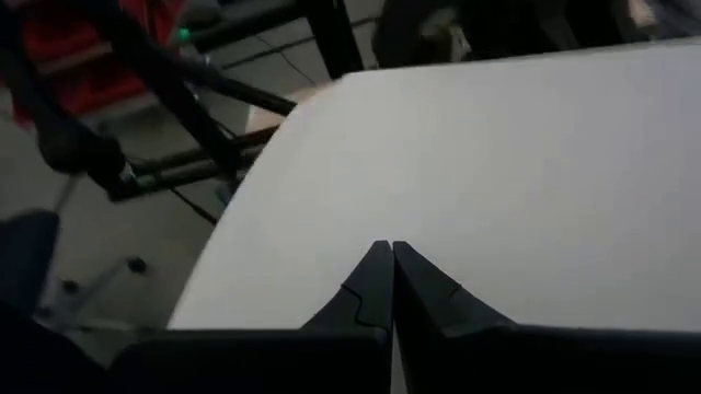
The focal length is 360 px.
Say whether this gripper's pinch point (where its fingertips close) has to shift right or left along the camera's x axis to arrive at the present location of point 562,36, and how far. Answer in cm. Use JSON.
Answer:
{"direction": "right", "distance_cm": 9.1}

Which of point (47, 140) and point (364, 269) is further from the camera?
point (47, 140)

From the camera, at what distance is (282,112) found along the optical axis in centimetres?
56.4

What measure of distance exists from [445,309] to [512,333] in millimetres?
29

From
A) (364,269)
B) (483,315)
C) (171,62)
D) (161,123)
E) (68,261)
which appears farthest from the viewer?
(161,123)

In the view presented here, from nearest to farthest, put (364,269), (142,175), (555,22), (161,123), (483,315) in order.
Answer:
(483,315)
(364,269)
(555,22)
(142,175)
(161,123)

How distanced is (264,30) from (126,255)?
1421mm

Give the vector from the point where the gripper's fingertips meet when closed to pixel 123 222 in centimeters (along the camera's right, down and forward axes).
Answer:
(-125.2, 10.9, 179.5)

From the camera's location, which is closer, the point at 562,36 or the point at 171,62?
the point at 562,36

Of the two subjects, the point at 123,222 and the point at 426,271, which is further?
the point at 123,222

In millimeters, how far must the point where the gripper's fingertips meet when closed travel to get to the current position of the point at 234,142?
575

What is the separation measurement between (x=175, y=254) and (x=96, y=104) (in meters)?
1.22

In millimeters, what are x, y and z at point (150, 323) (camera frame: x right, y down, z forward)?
(-841, 516, 1464)

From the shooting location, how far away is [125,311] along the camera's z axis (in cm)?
154.2

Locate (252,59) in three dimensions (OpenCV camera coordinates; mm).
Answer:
(-704, -978, 2479)

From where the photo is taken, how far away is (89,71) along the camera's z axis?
2130mm

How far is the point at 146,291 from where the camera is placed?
157.4 cm

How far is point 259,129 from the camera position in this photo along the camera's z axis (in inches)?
25.71

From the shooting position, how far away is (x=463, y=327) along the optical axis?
58 mm

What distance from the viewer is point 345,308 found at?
0.07 meters

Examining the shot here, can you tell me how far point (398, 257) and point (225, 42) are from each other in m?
0.99

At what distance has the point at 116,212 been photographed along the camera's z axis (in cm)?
197.2

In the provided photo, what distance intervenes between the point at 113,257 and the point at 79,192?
756 mm

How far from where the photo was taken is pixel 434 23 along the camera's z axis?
6.26 inches

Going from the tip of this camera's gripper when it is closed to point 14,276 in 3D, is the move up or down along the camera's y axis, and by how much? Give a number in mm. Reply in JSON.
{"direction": "down", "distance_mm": 230}

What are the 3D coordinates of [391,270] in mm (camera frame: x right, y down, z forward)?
(9, 17, 84)

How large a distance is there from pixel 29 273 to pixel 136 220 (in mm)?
758
